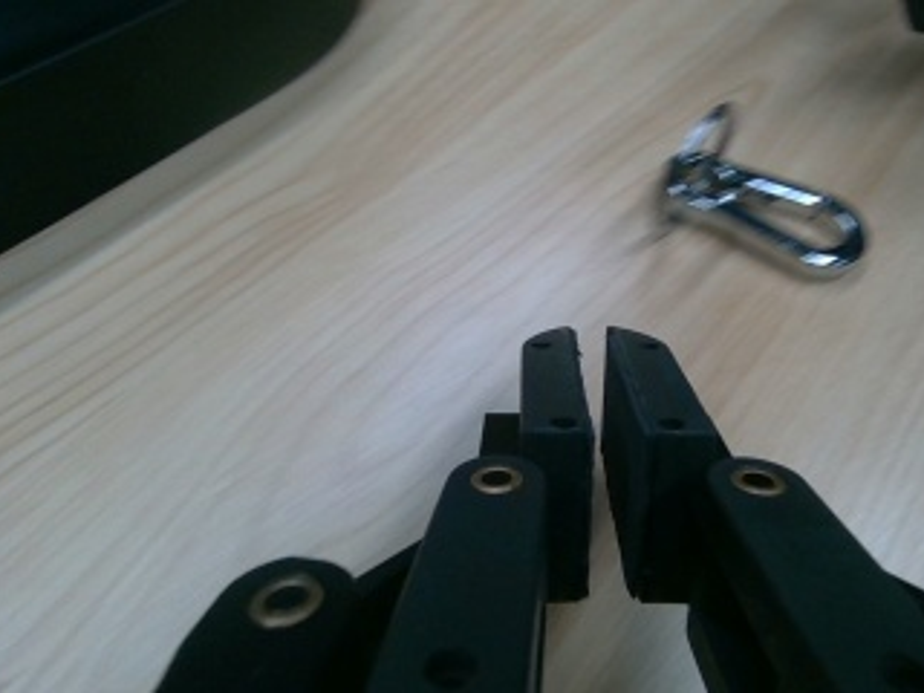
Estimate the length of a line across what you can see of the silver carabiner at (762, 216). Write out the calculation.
True size ≈ 5.0 cm
Endpoints: (681, 147), (833, 276)
Size in pixels = √((833 - 681)² + (276 - 147)²) = 199 px
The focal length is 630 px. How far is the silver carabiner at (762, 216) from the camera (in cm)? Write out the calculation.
Distance from the camera = focal length · true size / size in pixels = 630 · 5.0 / 199 = 15.8 cm
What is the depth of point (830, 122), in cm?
16.9
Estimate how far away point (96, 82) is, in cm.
12.8
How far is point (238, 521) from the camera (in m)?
0.11
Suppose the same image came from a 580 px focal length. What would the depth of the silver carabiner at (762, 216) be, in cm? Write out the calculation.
Distance from the camera = focal length · true size / size in pixels = 580 · 5.0 / 199 = 14.6 cm
